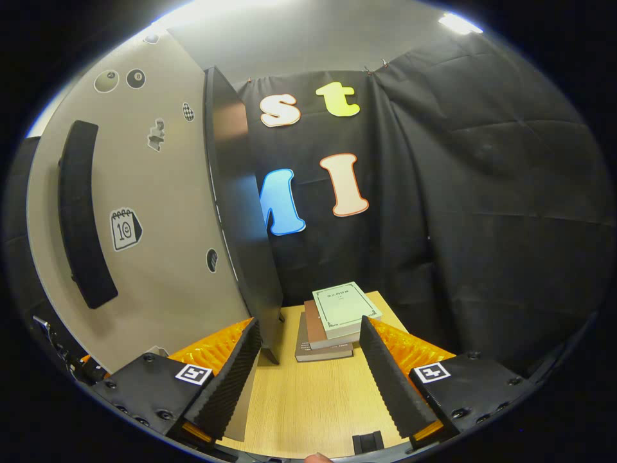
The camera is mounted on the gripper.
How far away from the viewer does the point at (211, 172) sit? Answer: 34 cm
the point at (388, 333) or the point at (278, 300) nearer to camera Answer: the point at (388, 333)
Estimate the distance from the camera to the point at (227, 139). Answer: 40 cm
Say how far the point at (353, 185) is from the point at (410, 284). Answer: 52 cm
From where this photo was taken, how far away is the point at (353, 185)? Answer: 78 cm
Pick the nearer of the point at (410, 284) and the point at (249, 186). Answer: the point at (249, 186)
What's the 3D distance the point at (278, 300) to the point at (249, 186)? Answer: 40 cm
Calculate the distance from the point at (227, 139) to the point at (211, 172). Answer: 14 cm
